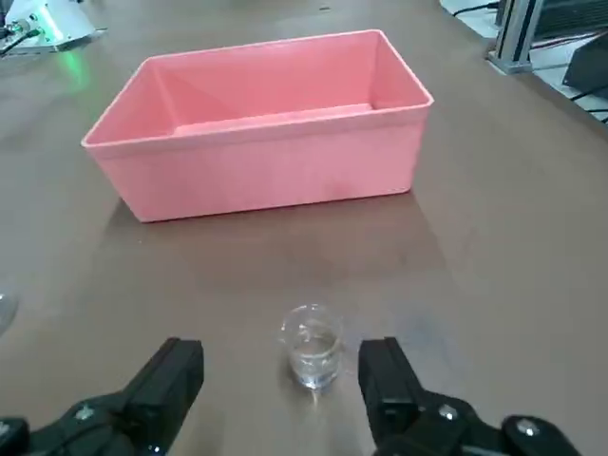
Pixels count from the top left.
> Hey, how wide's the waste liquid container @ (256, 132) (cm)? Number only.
30.8
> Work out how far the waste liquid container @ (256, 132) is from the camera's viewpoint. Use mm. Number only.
323
